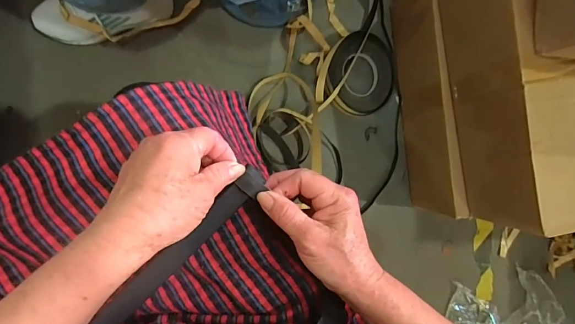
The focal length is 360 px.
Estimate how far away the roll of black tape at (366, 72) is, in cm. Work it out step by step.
Endpoints: (360, 30), (360, 113)
True size ≈ 17.1 cm
Apparent size = 113 − 30 = 83 px
Distance from the camera = focal length × true size ÷ apparent size = 360 × 17.1 ÷ 83 = 74.2 cm
